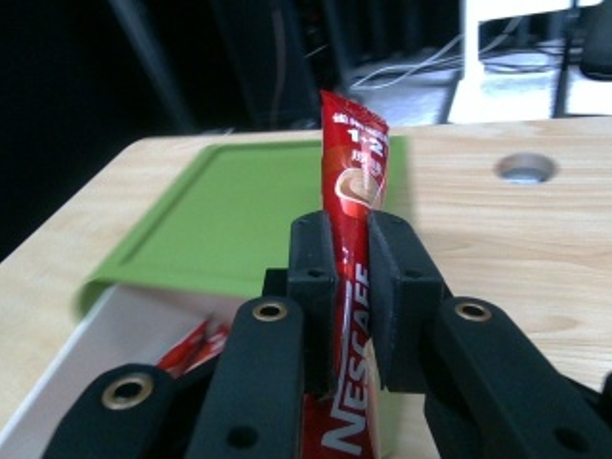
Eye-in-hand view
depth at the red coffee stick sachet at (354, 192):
11 cm
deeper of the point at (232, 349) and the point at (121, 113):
the point at (121, 113)
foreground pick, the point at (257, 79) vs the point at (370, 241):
the point at (370, 241)
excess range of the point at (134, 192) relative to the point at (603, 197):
21 cm
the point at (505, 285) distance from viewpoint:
29 cm
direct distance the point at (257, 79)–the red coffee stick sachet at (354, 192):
134 cm
